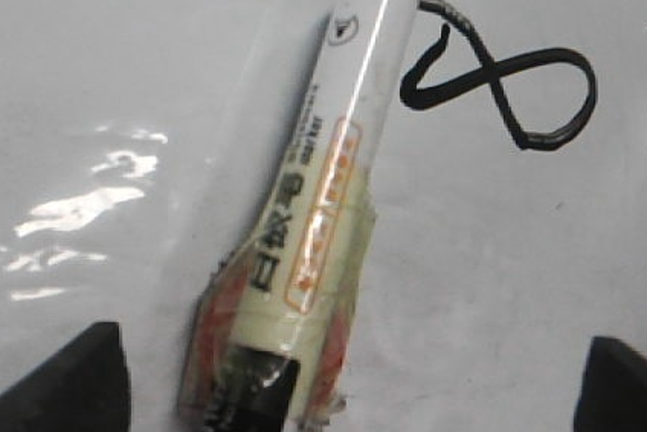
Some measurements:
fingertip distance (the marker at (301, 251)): 1in
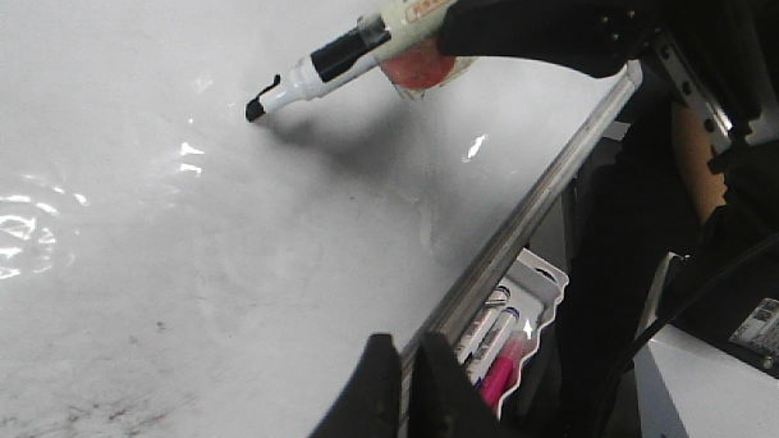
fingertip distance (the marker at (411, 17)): 5in
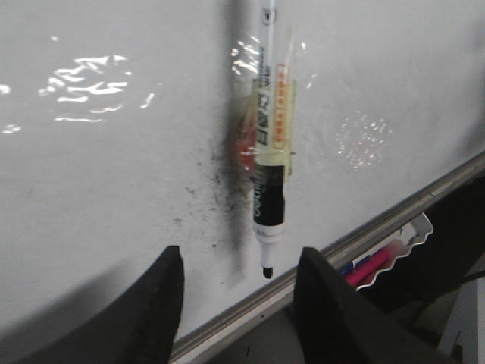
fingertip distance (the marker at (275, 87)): 3in
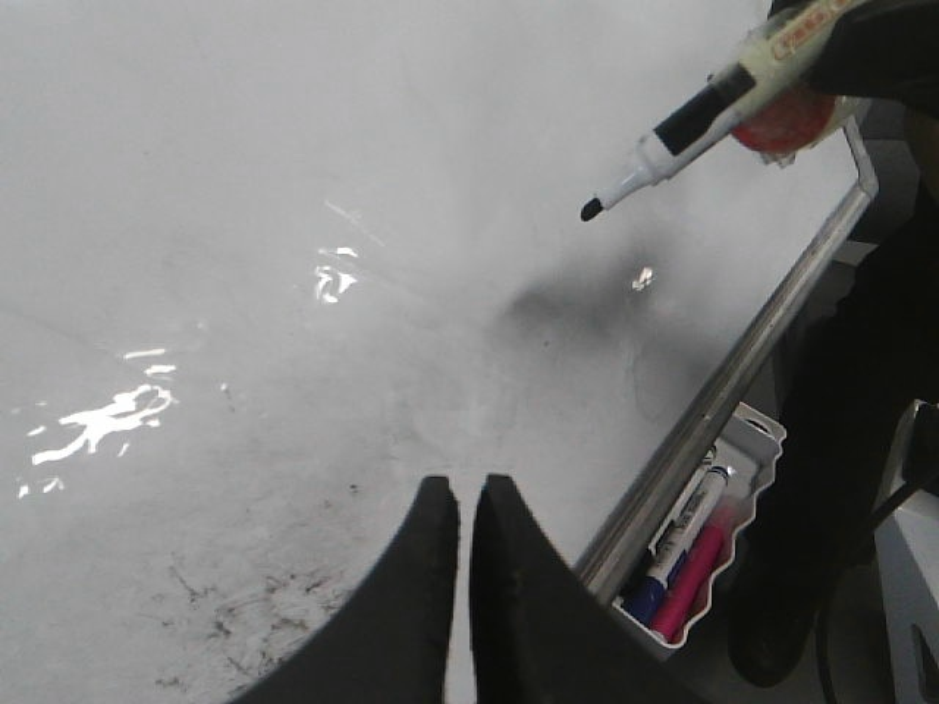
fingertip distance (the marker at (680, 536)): 16in
